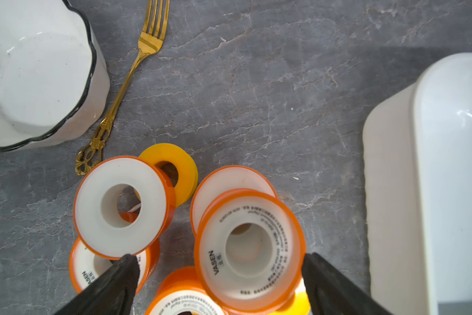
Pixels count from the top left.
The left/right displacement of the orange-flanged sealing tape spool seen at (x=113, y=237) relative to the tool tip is 79 mm left.
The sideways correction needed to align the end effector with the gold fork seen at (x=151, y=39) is 76 mm left.
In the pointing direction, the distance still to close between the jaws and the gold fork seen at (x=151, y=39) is 171 mm.
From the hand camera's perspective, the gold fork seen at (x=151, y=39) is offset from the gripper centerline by 112 mm up.
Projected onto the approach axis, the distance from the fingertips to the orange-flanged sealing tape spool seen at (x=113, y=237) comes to 31 mm.
